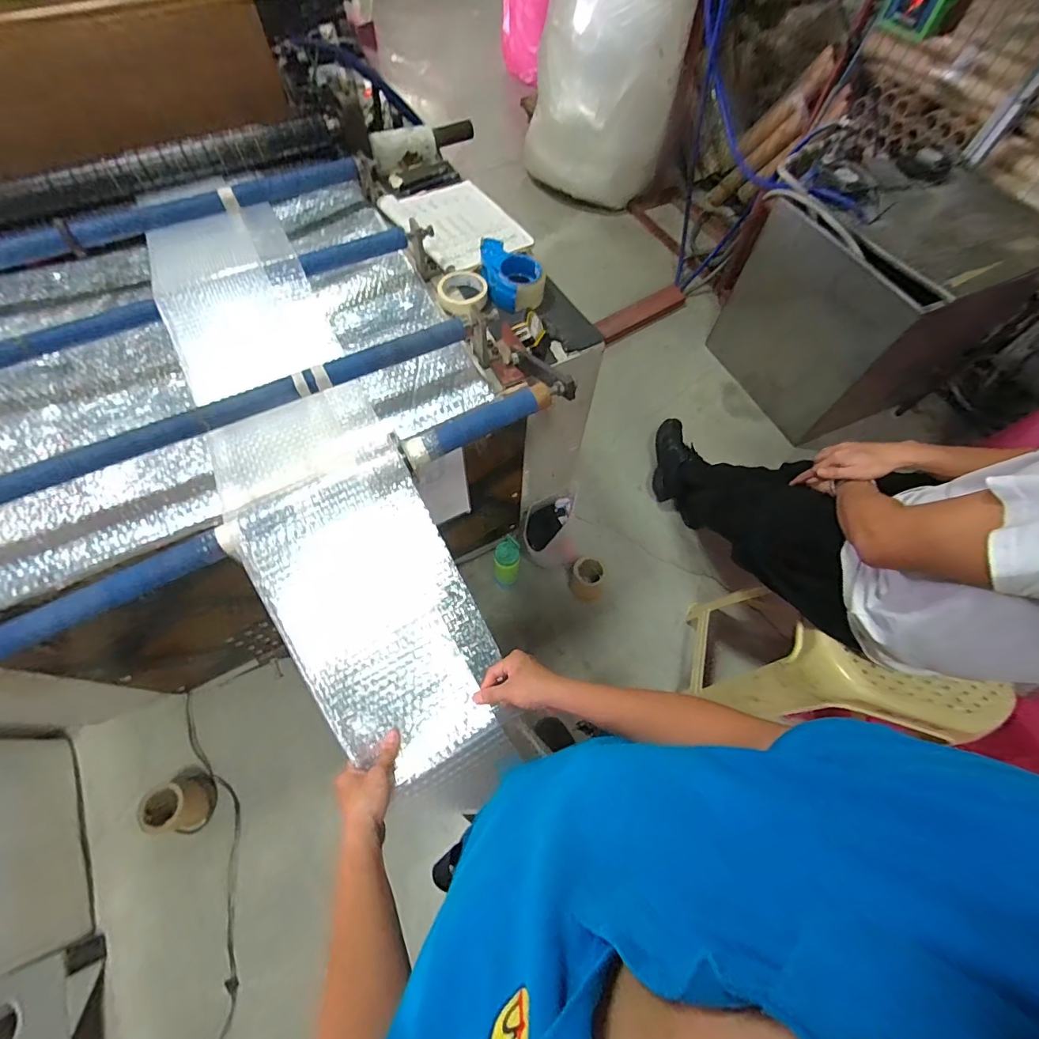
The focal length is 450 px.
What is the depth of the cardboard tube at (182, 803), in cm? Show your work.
Opposite edges: (139, 804), (217, 804)
Real size ~ 18.7 cm
Apparent size = 217 - 139 = 78 px
Distance = focal length * real size / apparent size = 450 * 18.7 / 78 = 107.9 cm
